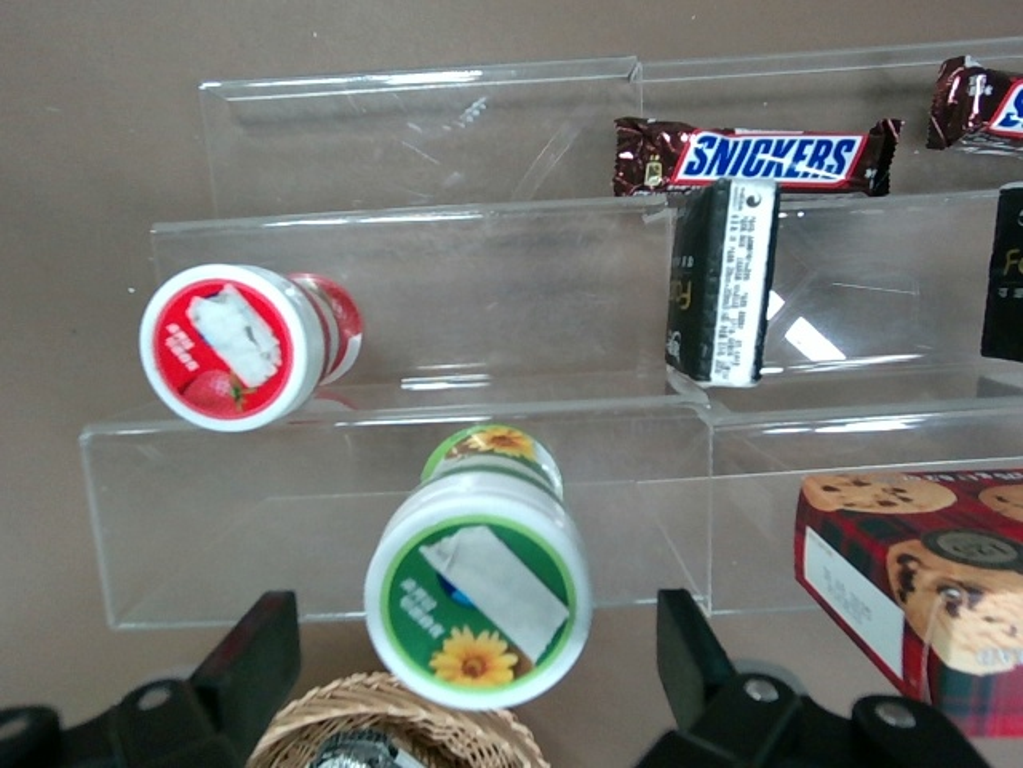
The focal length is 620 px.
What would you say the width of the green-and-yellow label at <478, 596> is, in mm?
It's about 45mm across.
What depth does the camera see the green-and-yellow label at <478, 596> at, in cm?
Estimated at 14.3cm.
